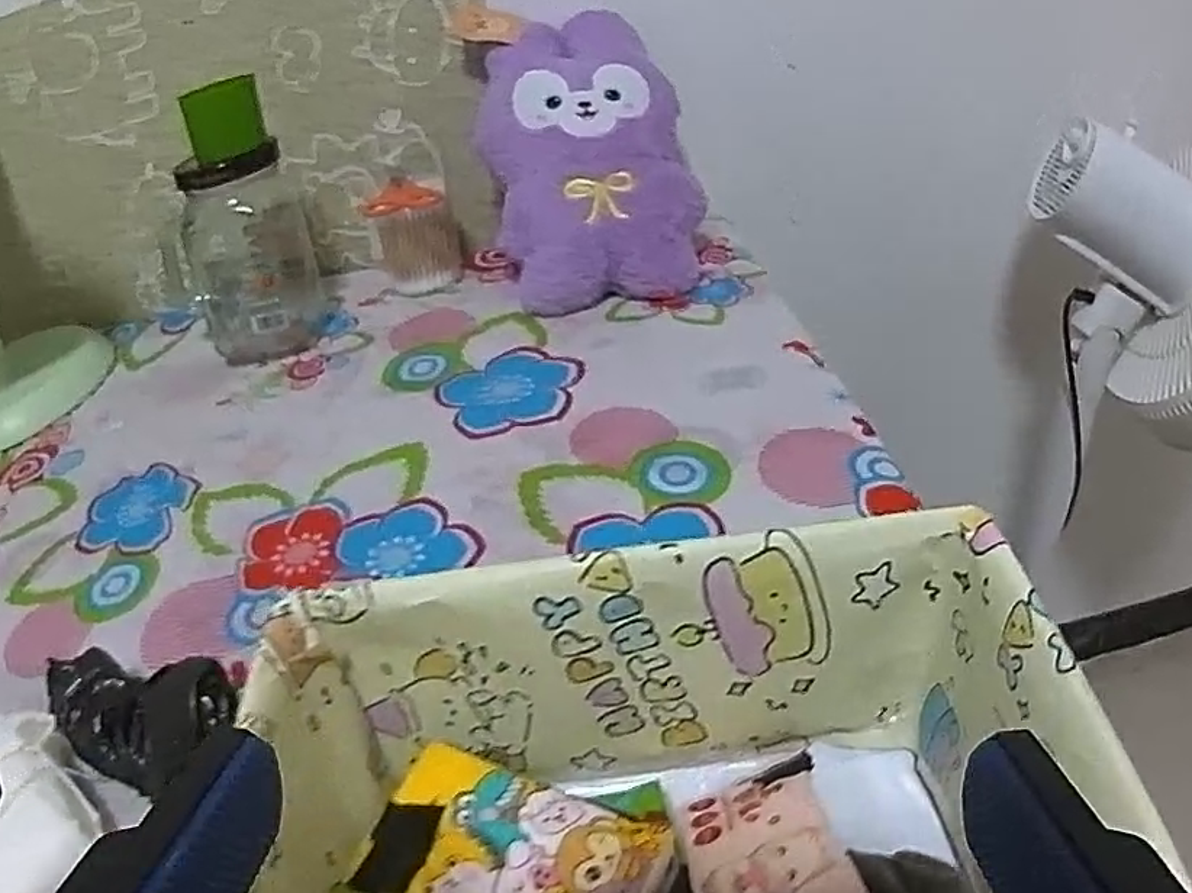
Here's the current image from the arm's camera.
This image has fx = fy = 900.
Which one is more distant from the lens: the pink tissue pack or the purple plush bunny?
The purple plush bunny
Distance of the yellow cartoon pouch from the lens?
20.2 centimetres
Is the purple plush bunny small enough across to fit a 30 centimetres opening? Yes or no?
Yes
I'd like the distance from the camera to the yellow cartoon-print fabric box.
23.8 centimetres
